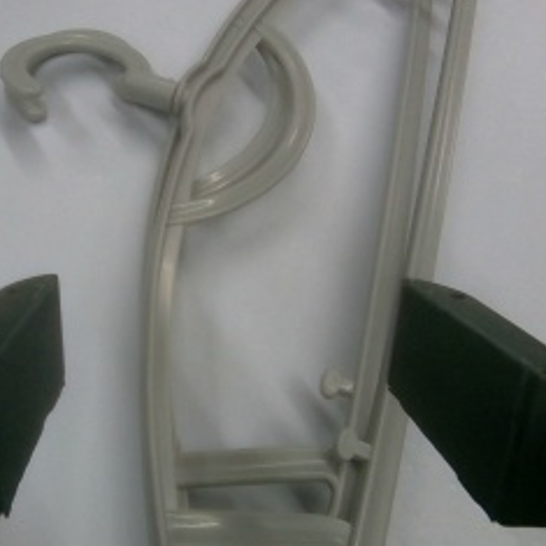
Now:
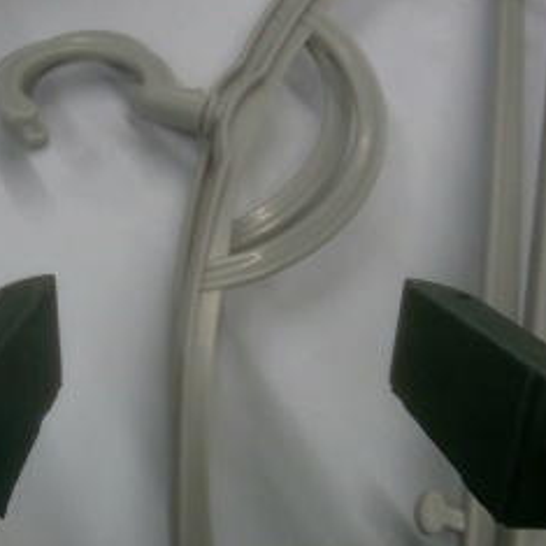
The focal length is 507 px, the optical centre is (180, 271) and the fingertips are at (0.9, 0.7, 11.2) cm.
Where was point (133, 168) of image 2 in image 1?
[115, 139]
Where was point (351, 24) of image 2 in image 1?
[296, 33]
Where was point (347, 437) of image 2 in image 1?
[274, 341]
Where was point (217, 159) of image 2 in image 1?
[182, 134]
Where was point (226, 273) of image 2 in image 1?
[187, 212]
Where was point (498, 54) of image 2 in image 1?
[407, 62]
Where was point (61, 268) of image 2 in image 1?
[55, 220]
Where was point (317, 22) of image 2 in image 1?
[266, 30]
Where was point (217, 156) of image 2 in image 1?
[183, 132]
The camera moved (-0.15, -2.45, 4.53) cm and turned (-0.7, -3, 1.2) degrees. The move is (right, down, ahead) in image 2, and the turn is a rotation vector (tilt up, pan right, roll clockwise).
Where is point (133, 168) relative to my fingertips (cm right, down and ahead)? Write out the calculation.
Match in image 1: (115, 139)
Lens distortion: small
With the camera's turn undone = (115, 139) rotated by (0.7, 3, -1.2) degrees = (139, 134)
Parallax in y = 134 - 168 = -34 px
Pixels from centre = 134 - 271 = -137 px
Depth = (focal length * move down - pixels from centre * move ahead) / parallax = (507 * (-2.45) - (-137) * 4.53) / (-34) = (-1242.15 - (-620.61)) / (-34) = -621.54 / (-34) = 18.3 cm
Right of the camera = (x - centre x) * depth / focal length = (133 - 180) * 18.3 / 507 = -1.7 cm
Down from the camera = (y - centre y) * depth / focal length = (168 - 271) * 18.3 / 507 = -3.7 cm
From the fingertips = (right, down, depth) - fingertips = (-1.7, -3.7, 18.3) - (0.9, 0.7, 11.2) = (-2.6, -4.4, 7.1) cm
Is that point where the fingertips would close? no
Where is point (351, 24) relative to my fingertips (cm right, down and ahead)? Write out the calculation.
Match in image 1: (296, 33)
Lens distortion: small
With the camera's turn undone = (296, 33) rotated by (0.7, 3, -1.2) degrees = (320, 19)
Parallax in x = 320 - 351 = -31 px
Pixels from centre = 320 - 180 = 140 px
Depth = (focal length * move right - pixels from centre * move ahead) / parallax = (507 * (-0.15) - 140 * 4.53) / (-31) = (-76.05 - 634.2) / (-31) = -710.25 / (-31) = 22.9 cm
Right of the camera ~ 7.8 cm
Down from the camera ~ -11.3 cm
From the fingertips = (right, down, depth) - fingertips = (7.8, -11.3, 22.9) - (0.9, 0.7, 11.2) = (6.9, -12.0, 11.7) cm
Is that point where the fingertips would close? no
